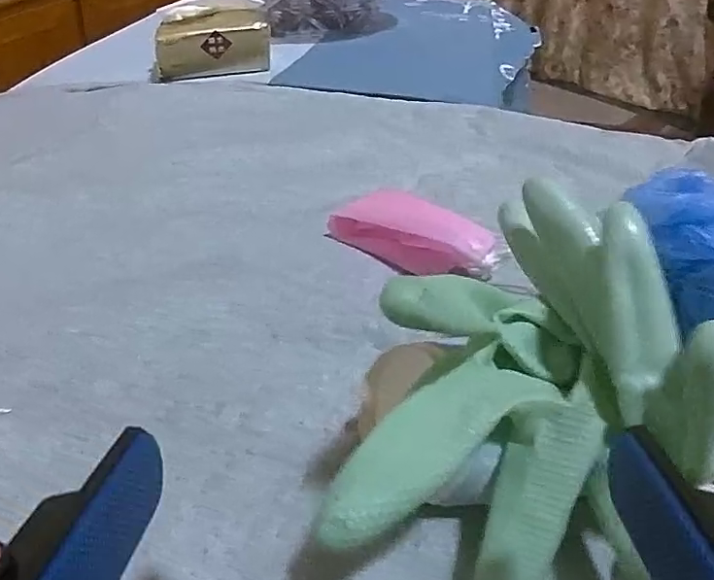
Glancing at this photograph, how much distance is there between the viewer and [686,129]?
1.76 meters

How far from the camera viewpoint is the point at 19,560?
70 millimetres

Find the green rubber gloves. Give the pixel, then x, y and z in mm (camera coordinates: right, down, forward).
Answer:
(527, 377), at (49, 25, 167)

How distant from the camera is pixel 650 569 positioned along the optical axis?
86 millimetres

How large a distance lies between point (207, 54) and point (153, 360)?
1.317ft

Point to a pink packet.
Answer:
(412, 237)

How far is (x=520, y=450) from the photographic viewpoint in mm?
160

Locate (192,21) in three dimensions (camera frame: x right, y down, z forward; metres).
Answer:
(-0.167, -0.267, 0.541)

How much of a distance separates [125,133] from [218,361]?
27.6cm

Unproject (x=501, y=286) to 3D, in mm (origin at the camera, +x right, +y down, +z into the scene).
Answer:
(69, -2, 280)

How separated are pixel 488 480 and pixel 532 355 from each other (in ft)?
0.14

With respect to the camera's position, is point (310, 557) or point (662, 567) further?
point (310, 557)

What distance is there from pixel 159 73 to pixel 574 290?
1.720 feet

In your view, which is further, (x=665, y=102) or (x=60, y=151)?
(x=665, y=102)

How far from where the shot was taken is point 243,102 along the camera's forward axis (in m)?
0.47

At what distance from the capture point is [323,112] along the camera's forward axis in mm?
458

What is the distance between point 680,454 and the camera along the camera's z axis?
0.482 feet

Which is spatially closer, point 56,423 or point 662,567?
point 662,567

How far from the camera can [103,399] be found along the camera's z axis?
0.23 m
